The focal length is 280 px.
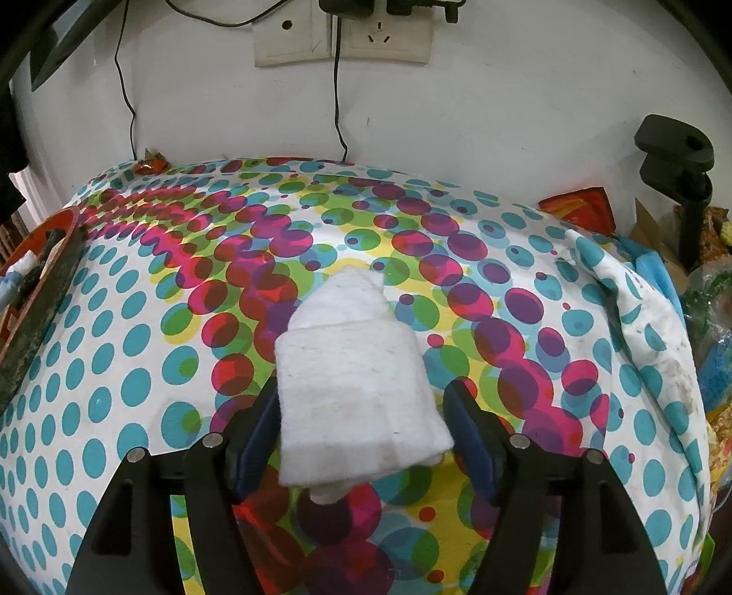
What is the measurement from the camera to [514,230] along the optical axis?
0.209 metres

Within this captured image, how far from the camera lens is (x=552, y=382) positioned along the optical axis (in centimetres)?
12.3

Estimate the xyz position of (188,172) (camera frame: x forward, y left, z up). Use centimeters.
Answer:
(29.0, 22.8, 16.5)

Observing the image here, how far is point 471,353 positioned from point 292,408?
94 millimetres

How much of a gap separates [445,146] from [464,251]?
11.8 centimetres

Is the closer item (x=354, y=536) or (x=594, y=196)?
(x=354, y=536)

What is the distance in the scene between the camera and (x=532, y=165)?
21.4 cm

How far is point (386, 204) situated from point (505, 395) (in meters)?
0.169

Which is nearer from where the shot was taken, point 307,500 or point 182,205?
point 307,500

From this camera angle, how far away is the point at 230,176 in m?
0.267

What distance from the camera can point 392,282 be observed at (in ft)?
0.545

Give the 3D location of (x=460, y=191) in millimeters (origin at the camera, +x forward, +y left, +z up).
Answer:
(245, -88, 101)

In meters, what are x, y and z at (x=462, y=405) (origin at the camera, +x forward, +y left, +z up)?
(0.087, -0.033, -0.036)

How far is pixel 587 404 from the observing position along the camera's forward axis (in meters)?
0.104

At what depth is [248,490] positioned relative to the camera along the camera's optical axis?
6.1 cm

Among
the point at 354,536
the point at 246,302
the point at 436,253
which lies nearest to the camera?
the point at 354,536

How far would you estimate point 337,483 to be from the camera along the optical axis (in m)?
0.074

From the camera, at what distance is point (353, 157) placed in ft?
0.880

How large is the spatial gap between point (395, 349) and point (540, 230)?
0.203 meters

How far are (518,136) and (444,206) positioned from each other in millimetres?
103

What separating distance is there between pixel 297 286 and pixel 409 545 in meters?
0.145

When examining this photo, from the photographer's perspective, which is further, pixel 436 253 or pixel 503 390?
pixel 436 253

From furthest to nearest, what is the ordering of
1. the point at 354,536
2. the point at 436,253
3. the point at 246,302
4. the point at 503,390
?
1. the point at 436,253
2. the point at 246,302
3. the point at 503,390
4. the point at 354,536
